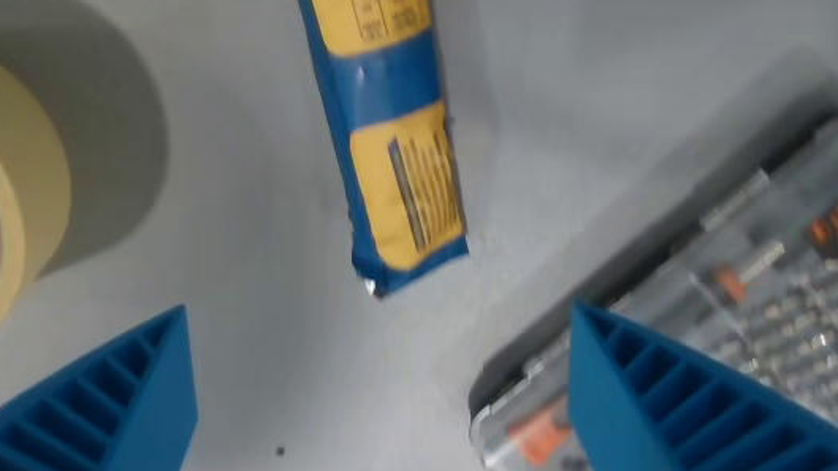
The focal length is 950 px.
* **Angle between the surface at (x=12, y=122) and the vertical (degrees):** 1 deg
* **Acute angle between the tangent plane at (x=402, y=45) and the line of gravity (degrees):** 73 deg
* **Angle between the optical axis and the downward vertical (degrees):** 19 deg
